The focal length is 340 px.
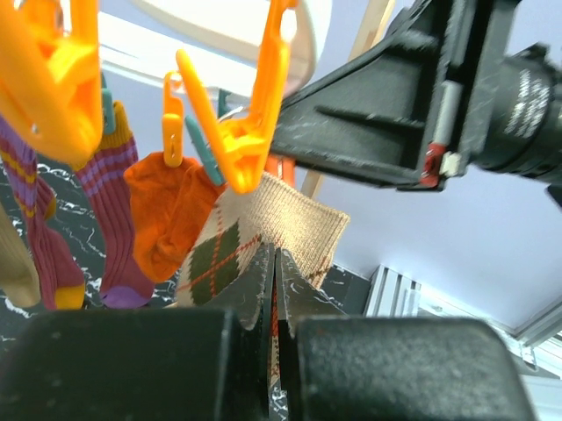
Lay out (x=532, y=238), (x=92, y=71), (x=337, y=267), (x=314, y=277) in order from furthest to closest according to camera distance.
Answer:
(x=337, y=267) → (x=532, y=238) → (x=314, y=277) → (x=92, y=71)

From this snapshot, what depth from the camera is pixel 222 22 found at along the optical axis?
0.128 m

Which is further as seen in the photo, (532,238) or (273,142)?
(532,238)

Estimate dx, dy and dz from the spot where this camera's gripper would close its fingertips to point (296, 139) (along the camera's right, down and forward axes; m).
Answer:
(0.008, -0.053, 0.008)

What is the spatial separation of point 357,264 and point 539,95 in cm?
56.8

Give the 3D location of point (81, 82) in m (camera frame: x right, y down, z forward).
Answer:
(-0.043, -0.028, 0.072)

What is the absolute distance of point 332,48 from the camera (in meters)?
0.506

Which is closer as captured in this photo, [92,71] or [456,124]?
[92,71]

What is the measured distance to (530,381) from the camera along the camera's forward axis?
0.336 m

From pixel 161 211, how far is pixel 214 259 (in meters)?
0.064

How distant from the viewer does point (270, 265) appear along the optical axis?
0.408 ft

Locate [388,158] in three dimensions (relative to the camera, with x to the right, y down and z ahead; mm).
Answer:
(49, -26, 158)

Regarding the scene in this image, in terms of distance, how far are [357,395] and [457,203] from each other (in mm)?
620

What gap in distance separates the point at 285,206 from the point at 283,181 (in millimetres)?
11

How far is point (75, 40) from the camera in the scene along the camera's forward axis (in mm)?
69

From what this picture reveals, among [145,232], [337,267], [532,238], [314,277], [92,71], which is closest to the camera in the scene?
[92,71]

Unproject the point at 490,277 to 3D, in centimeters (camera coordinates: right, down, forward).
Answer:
(38.4, 11.8, 62.6)

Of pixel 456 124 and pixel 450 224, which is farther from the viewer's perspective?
pixel 450 224

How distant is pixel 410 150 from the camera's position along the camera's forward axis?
6.05 inches

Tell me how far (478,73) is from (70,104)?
0.152m

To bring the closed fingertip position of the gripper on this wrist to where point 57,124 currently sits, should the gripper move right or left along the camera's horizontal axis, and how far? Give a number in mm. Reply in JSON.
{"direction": "left", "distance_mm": 47}

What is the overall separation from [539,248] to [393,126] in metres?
0.566

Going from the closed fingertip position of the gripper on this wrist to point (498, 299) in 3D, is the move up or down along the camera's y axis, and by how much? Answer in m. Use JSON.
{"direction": "down", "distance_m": 0.144}

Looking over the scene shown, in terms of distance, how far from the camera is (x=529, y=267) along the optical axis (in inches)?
23.15

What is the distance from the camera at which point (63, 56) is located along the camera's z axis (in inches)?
2.65

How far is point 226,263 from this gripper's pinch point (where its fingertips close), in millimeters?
24

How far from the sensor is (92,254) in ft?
1.840
